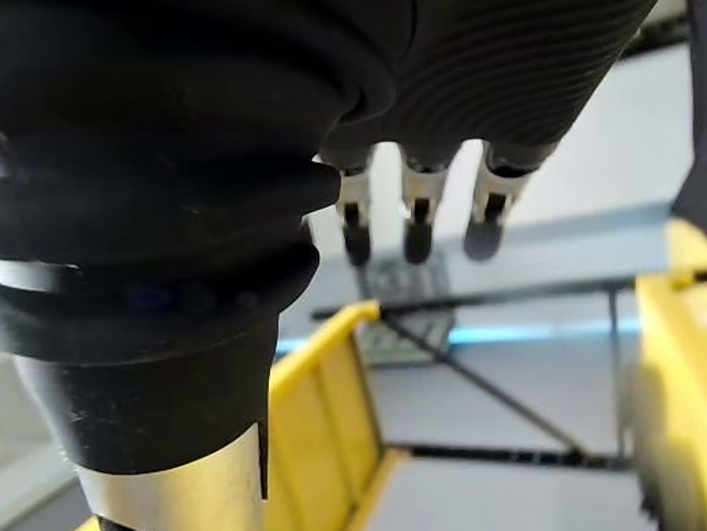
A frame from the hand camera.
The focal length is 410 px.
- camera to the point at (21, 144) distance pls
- 4.5 centimetres
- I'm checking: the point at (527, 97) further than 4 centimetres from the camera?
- Yes
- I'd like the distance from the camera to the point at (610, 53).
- 7.2 centimetres
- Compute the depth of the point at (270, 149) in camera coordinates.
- 6.0 centimetres
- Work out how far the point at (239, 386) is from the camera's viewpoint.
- 7.0 centimetres
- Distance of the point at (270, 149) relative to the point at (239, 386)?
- 3.9 centimetres
